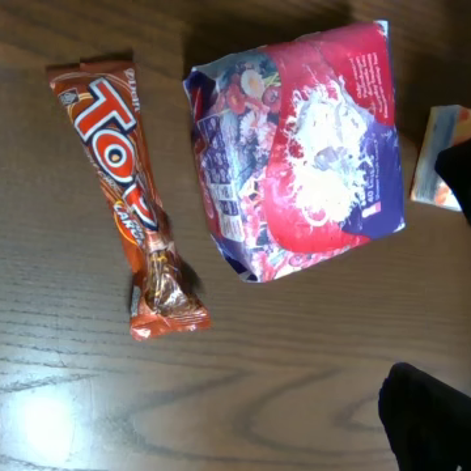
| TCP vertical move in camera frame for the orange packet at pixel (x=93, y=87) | Up |
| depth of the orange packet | 9.2 inches |
